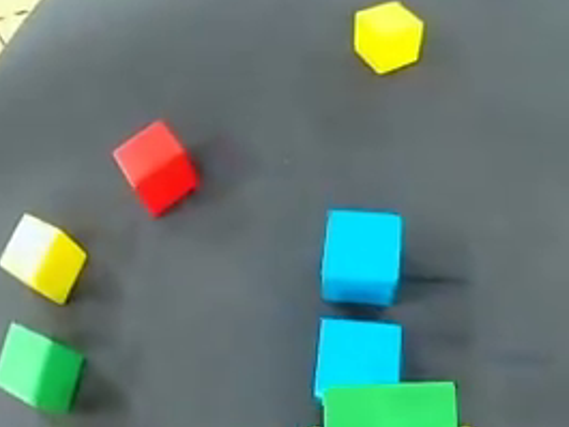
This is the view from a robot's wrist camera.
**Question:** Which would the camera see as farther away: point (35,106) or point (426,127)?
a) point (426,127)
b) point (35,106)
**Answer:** b

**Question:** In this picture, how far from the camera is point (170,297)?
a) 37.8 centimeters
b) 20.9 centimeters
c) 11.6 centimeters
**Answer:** b

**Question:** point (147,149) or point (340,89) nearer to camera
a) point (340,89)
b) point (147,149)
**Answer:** b

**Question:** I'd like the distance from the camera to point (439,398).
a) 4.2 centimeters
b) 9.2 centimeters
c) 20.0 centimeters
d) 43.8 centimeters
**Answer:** b

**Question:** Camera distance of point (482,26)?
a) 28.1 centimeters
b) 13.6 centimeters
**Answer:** a

